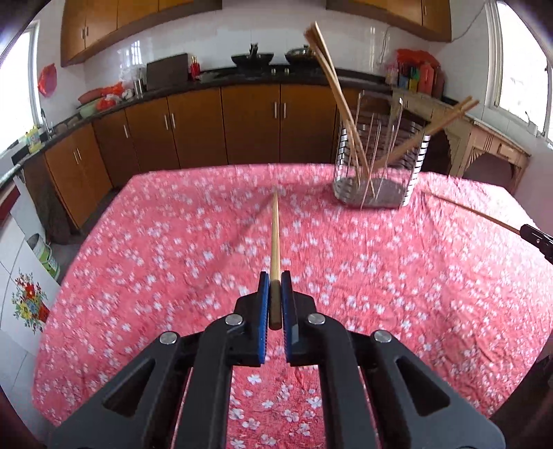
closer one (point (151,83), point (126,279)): Point (126,279)
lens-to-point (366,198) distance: 12.2 inches
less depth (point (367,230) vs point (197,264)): Point (197,264)
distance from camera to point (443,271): 8.3 inches
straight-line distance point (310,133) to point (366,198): 46.1 inches
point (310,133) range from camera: 52.2 inches
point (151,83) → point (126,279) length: 76.8 inches
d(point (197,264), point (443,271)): 12.2 inches
